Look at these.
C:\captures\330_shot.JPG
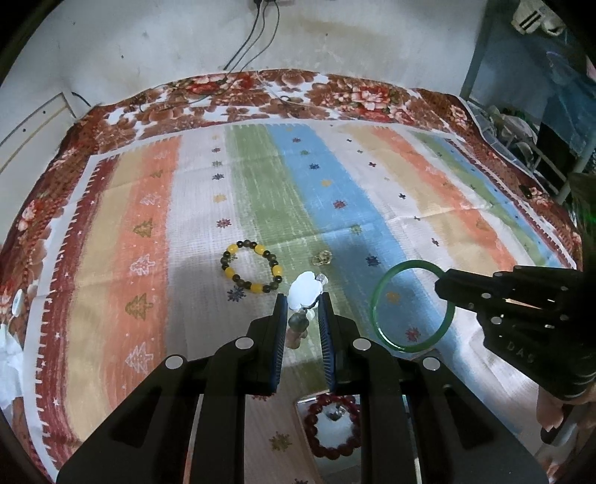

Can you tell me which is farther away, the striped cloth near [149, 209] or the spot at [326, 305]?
The striped cloth near [149, 209]

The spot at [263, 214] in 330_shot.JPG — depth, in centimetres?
34.9 cm

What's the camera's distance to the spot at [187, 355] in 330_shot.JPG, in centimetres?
20.4 cm

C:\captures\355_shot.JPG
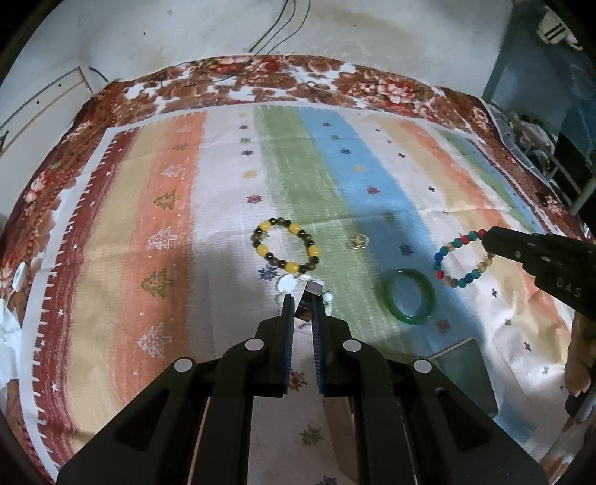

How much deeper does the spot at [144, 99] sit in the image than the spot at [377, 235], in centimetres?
19.1 cm

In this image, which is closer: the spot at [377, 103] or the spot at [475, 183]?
The spot at [475, 183]

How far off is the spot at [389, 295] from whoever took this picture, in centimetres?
25.0 cm

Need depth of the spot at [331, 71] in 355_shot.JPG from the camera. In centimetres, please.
69.6 cm

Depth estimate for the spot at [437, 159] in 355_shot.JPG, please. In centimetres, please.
49.1 cm

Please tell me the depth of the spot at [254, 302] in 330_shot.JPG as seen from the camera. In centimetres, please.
25.8 cm

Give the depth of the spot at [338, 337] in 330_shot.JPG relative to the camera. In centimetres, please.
8.2 cm

